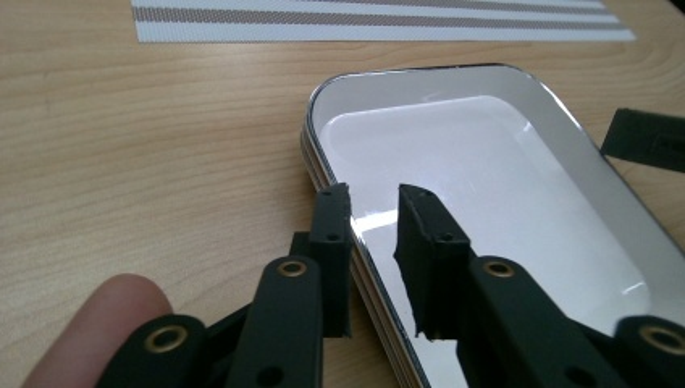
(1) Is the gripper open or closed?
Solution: The gripper is open.
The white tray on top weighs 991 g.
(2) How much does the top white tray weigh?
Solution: The top white tray weighs 991 g.
(3) Depth ordering question: the spot at (252, 264) in front of the striped placemat at (380, 25) relative to the camera? True or false?
Solution: true
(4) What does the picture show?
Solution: A black gripper is positioned over the edge of white, dark-rimmed trays on a wooden surface, with a striped mat behind and a fingertip at the lower left.
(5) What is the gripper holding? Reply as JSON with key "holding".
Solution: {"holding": null}
